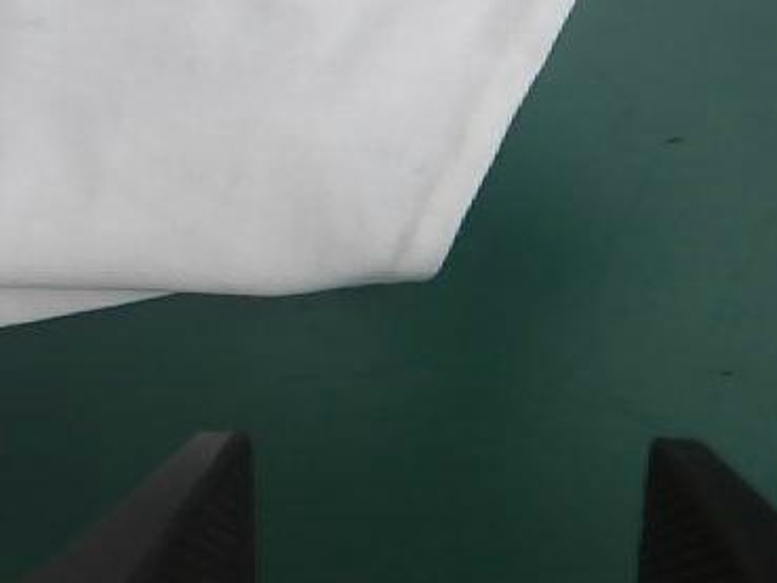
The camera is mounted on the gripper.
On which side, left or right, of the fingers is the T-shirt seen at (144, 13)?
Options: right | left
left
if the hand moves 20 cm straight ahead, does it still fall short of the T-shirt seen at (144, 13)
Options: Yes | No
No
